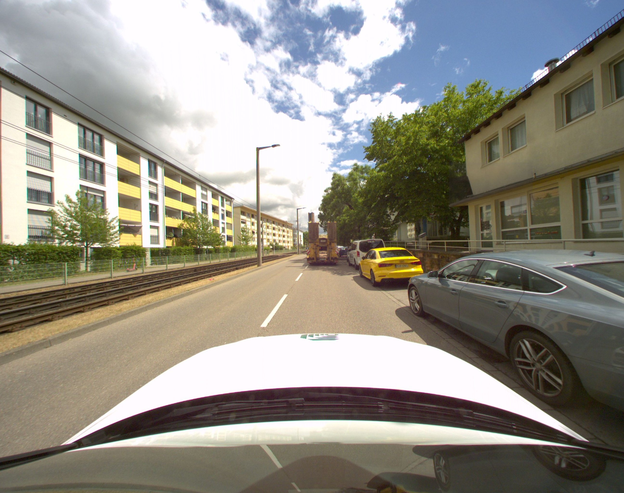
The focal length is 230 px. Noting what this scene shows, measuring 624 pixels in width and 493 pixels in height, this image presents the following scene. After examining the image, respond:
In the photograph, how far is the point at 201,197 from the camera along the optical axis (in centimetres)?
4157

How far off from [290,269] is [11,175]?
65.9ft

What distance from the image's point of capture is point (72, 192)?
65.4 feet

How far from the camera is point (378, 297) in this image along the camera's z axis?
692 centimetres

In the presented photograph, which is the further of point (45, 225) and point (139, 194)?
point (139, 194)

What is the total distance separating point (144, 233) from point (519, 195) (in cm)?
3401

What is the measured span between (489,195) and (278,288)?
10.00 m

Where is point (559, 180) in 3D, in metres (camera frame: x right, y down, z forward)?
(8.21, -2.15, 7.89)

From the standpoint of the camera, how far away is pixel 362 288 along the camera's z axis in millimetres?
8461

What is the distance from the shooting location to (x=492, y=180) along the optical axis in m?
9.99

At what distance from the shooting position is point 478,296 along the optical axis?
122 inches

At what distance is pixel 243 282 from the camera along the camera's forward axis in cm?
1009

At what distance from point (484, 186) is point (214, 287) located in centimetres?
1227

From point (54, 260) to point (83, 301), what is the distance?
40.0 feet

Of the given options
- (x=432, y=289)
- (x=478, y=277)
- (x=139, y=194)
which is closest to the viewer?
(x=478, y=277)

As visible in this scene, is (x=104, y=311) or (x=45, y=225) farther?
(x=45, y=225)

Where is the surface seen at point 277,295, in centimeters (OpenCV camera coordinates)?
(-123, 156, 739)

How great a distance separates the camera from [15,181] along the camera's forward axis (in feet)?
53.2

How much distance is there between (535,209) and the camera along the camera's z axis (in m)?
9.00

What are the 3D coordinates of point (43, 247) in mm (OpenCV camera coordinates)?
(-17575, 152, 15055)

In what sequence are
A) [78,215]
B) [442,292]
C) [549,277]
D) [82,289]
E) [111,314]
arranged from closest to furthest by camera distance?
[549,277] < [442,292] < [111,314] < [82,289] < [78,215]

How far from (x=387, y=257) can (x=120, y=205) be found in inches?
1249
